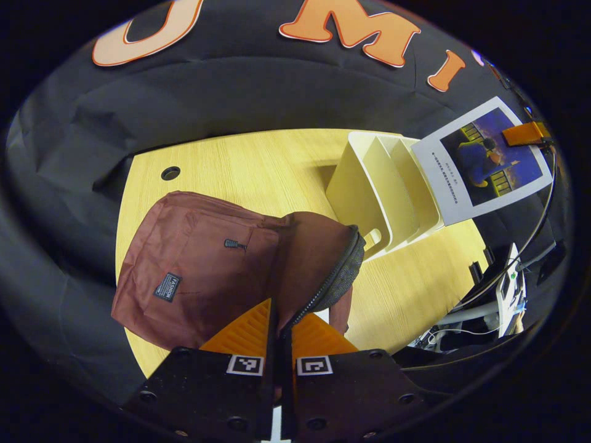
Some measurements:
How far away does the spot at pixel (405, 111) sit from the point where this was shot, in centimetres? 59.5 centimeters
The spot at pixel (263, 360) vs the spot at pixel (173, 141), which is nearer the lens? The spot at pixel (263, 360)
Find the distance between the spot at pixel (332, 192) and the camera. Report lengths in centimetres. 47.6 centimeters
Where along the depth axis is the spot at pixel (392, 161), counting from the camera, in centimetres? 35.6 centimeters
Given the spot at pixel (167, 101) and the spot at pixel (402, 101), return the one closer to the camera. The spot at pixel (167, 101)
